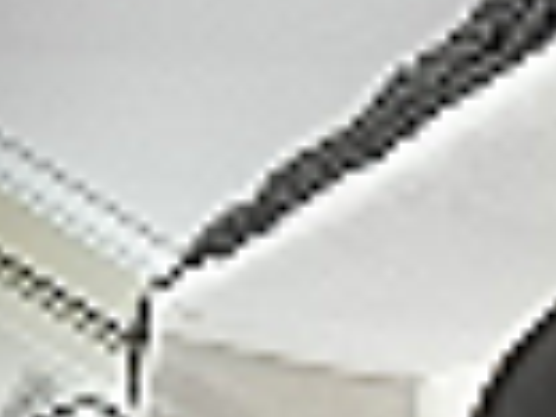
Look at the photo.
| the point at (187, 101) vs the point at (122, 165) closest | The point at (187, 101). |
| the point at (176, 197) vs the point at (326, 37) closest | The point at (326, 37). |
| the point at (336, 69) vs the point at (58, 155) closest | The point at (336, 69). |
